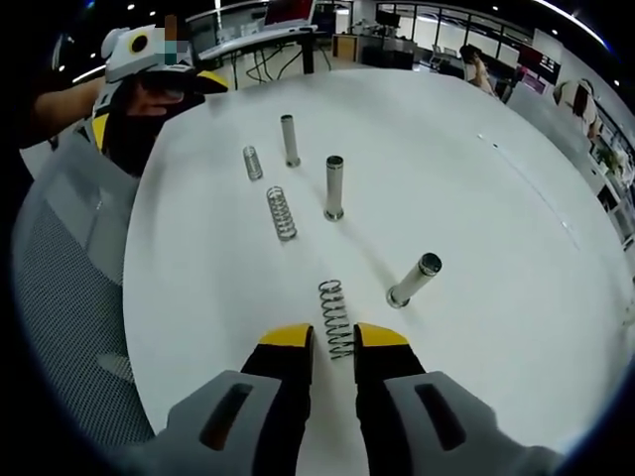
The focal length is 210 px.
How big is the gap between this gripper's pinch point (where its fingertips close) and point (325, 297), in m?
0.022

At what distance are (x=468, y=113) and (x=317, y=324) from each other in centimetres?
53.7

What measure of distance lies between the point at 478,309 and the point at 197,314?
21.5 cm

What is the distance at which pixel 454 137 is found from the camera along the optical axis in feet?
0.882

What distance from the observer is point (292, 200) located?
0.621ft

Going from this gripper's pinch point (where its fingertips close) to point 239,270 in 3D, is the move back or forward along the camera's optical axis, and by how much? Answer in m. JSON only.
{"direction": "forward", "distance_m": 0.025}

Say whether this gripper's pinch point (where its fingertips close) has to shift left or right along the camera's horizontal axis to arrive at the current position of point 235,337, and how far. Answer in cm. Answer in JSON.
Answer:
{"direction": "left", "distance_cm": 6.5}

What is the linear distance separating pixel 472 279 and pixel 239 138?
327 mm

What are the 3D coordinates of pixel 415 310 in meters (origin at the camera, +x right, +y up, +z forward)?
(0.062, -0.054, 0.130)

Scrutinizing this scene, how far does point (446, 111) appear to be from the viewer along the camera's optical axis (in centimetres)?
33.8

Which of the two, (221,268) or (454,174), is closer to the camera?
(221,268)

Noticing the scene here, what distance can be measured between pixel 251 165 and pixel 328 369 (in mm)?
206

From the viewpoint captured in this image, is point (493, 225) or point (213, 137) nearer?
point (493, 225)

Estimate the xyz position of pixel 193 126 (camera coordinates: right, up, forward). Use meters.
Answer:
(-0.264, 0.214, 0.320)

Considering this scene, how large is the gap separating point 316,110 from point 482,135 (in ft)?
1.046

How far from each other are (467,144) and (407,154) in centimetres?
13.9

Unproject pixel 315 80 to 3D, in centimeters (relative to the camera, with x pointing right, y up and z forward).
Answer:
(-2.8, 38.8, 43.2)

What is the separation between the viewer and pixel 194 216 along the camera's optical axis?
182mm

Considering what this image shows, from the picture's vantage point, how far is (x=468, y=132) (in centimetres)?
28.7

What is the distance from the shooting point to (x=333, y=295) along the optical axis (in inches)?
5.48

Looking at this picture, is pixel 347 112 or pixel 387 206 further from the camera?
pixel 347 112

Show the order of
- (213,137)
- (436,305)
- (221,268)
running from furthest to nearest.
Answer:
(213,137) → (221,268) → (436,305)

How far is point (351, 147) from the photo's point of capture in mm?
238

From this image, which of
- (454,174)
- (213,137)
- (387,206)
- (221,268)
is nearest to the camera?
(221,268)

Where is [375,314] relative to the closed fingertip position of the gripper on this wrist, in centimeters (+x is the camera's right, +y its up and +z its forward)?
(2.9, 0.8, 0.5)

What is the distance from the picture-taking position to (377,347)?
8.1cm

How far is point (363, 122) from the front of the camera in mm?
279
